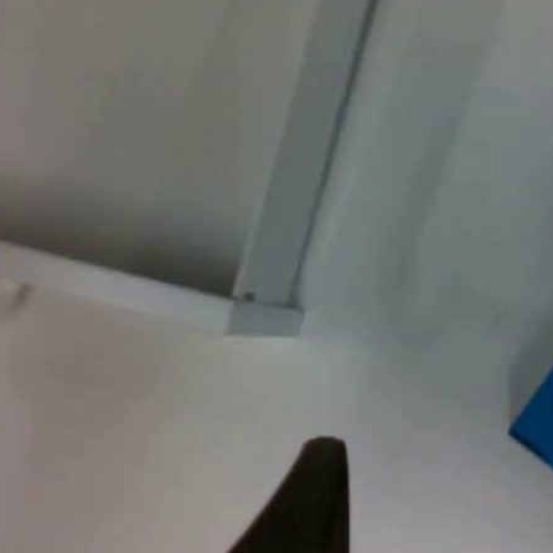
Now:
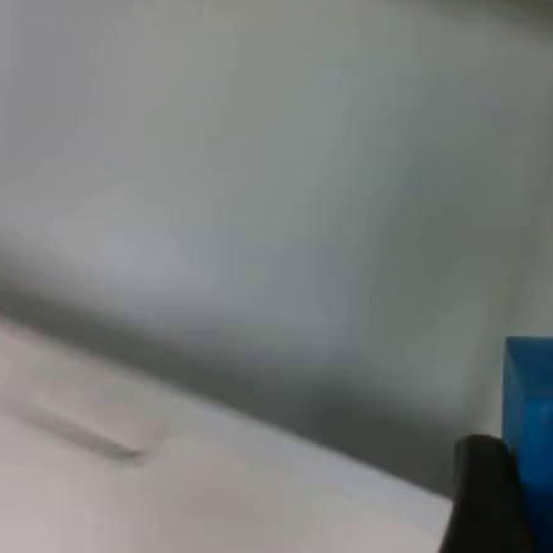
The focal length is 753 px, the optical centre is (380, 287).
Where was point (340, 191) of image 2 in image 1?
[162, 60]
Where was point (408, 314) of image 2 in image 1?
[231, 163]
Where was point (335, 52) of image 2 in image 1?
out of view
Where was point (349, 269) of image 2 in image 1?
[174, 131]
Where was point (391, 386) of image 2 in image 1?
[219, 232]
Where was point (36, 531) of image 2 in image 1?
out of view
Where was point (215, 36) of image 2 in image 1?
out of view
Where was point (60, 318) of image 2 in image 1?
out of view
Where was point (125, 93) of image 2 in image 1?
out of view
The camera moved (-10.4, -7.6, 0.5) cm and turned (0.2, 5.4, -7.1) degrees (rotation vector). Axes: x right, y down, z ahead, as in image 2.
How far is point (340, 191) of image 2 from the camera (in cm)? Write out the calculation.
Match in image 1: (162, 60)
Lens distortion: small
Without the rotation = (162, 60) rotated by (-0.2, -5.4, 7.1) degrees = (114, 26)
Disparity in x = 114 - 340 = -226 px
Pixels from centre = 114 - 380 = -266 px
Depth = (focal length * move right - pixels from centre * move ahead) / disparity = (753 * (-10.4) - (-266) * 0.5) / (-226) = (-7831.2 - (-133)) / (-226) = -7698.2 / (-226) = 34.1 cm
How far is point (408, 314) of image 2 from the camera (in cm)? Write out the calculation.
Match in image 1: (231, 163)
Lens distortion: small
Without the rotation = (231, 163) rotated by (-0.2, -5.4, 7.1) degrees = (173, 141)
Disparity in x = 173 - 408 = -235 px
Pixels from centre = 173 - 380 = -207 px
Depth = (focal length * move right - pixels from centre * move ahead) / disparity = (753 * (-10.4) - (-207) * 0.5) / (-235) = (-7831.2 - (-103.5)) / (-235) = -7727.7 / (-235) = 32.9 cm
